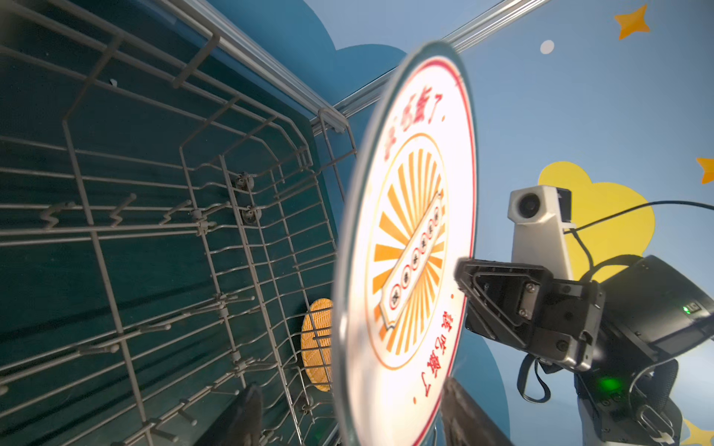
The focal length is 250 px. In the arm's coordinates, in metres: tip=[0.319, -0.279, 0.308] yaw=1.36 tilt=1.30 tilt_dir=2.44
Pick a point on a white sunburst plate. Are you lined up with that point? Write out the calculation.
White sunburst plate: at (407, 233)
Where the gripper would land if lowered straight down: (349, 393)
Offset right in the image ≈ 0.001 m
Offset up in the image ≈ 0.057 m
Image right, in the arm's axes = (cos(yaw), sin(yaw)) = (cos(1.36), sin(1.36)) = (0.209, 0.978)
Image up, in the arm's axes = (-sin(yaw), cos(yaw)) = (-0.978, 0.209)
Move = offset right × image right + offset up × image up = 0.001 × (0.209, 0.978) + 0.057 × (-0.978, 0.209) = (-0.056, 0.013) m
New position = tip + move = (0.319, -0.279) + (-0.056, 0.013) = (0.263, -0.266) m
Distance to move = √((-0.056)² + 0.013²) = 0.057 m
Lined up (within 0.02 m)? 0.057 ≥ 0.02, so no
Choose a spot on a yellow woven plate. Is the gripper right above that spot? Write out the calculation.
Yellow woven plate: at (316, 372)
Where the gripper would land if lowered straight down: (349, 393)
Offset right in the image ≈ 0.338 m, after correcting for the viewing angle (in raw pixels, the point is left of the landing spot)
Offset up in the image ≈ 0.060 m
Image right, in the arm's axes = (cos(yaw), sin(yaw)) = (cos(1.36), sin(1.36)) = (0.209, 0.978)
Image up, in the arm's axes = (-sin(yaw), cos(yaw)) = (-0.978, 0.209)
Move = offset right × image right + offset up × image up = 0.338 × (0.209, 0.978) + 0.060 × (-0.978, 0.209) = (0.012, 0.343) m
New position = tip + move = (0.319, -0.279) + (0.012, 0.343) = (0.331, 0.064) m
Distance to move = √(0.012² + 0.343²) = 0.343 m
Lined up (within 0.02 m)? 0.343 ≥ 0.02, so no
